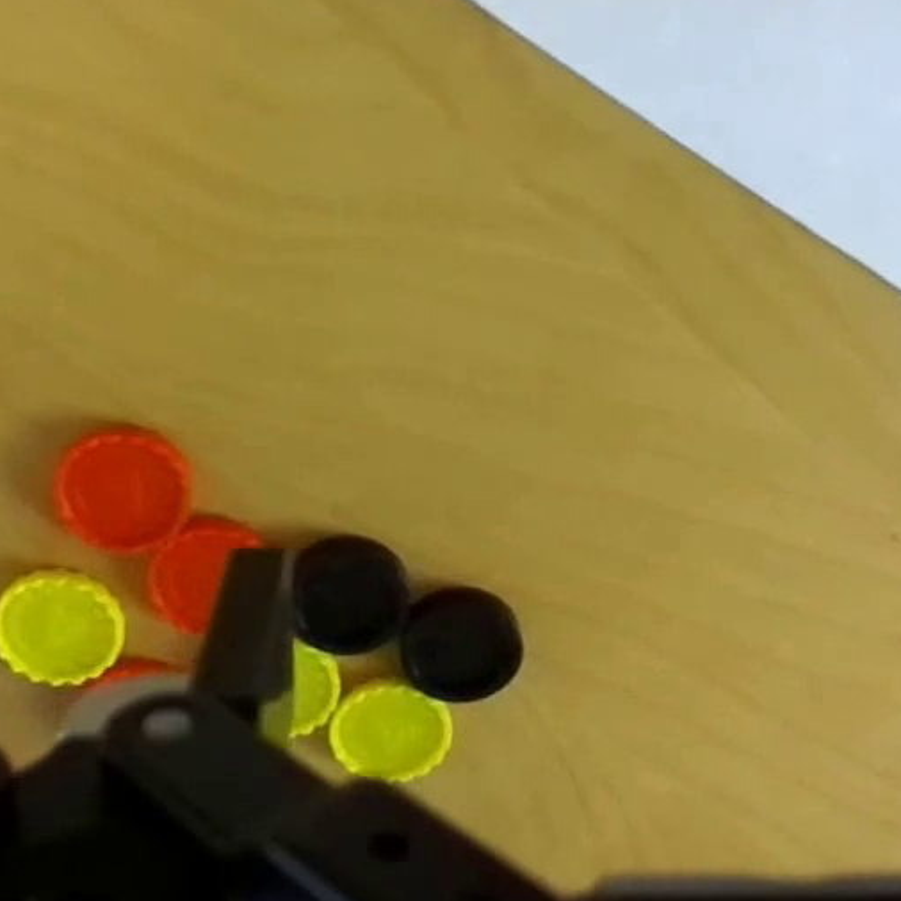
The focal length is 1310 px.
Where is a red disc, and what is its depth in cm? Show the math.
Location: (121, 476)
Edge pixels: (56, 482), (189, 496)
Apparent size = √((189 - 56)² + (496 - 482)²) = 134 px
True size ≈ 3.1 cm
Depth = focal length × true size / apparent size = 1310 × 3.1 / 134 = 30.3 cm
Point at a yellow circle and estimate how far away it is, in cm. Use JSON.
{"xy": [59, 618], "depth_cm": 32.1}
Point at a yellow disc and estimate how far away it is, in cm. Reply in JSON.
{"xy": [328, 675], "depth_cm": 33.2}
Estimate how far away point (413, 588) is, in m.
0.33
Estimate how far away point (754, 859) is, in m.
0.37
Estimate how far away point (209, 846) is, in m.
0.10
